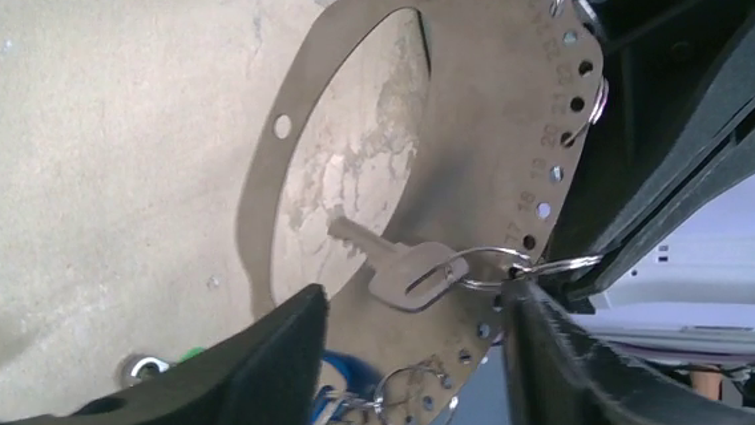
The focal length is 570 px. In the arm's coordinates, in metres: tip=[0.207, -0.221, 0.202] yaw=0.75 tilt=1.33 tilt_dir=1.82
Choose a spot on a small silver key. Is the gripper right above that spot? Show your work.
Small silver key: pixel (402, 263)
Going straight down, the gripper lands at: (10, 286)
Gap right in the picture ~ 0.017 m
Gap up in the picture ~ 0.006 m
Picture right, in the arm's axes = (cos(yaw), sin(yaw)) = (cos(0.75), sin(0.75)) = (0.732, 0.682)
Picture up, in the arm's axes = (-sin(yaw), cos(yaw)) = (-0.682, 0.732)
Move = gap right * picture right + gap up * picture up = 0.017 * (0.732, 0.682) + 0.006 * (-0.682, 0.732) = (0.008, 0.016) m
New position = tip + move = (0.207, -0.221) + (0.008, 0.016) = (0.215, -0.205) m
Length of the move = sqrt(0.008**2 + 0.016**2) = 0.018 m
Lined up (within 0.02 m)? 0.018 < 0.02, so yes
